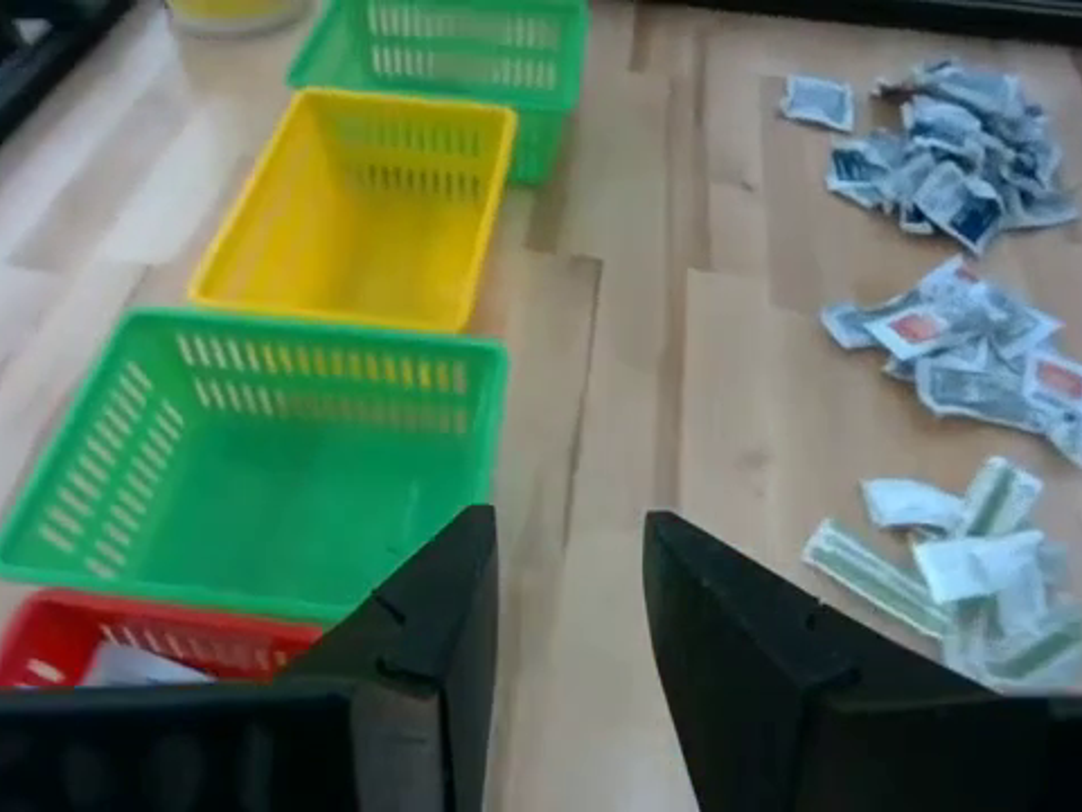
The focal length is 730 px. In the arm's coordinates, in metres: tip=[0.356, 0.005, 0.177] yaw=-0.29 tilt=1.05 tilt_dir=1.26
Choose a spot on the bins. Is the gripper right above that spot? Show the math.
Bins: pixel (287, 486)
Spot straight below the gripper: (528, 805)
Offset right in the picture ≈ -0.099 m
Offset up in the picture ≈ 0.116 m
Picture right, in the arm's axes = (cos(yaw), sin(yaw)) = (cos(-0.29), sin(-0.29)) = (0.958, -0.286)
Picture up, in the arm's axes = (-sin(yaw), cos(yaw)) = (0.286, 0.958)
Move = offset right × picture right + offset up × picture up = -0.099 × (0.958, -0.286) + 0.116 × (0.286, 0.958) = (-0.062, 0.139) m
Goal = tip + move = (0.356, 0.005) + (-0.062, 0.139) = (0.294, 0.144) m
Distance to move = √((-0.062)² + 0.139²) = 0.152 m
Lined up (within 0.02 m)? 0.152 ≥ 0.02, so no
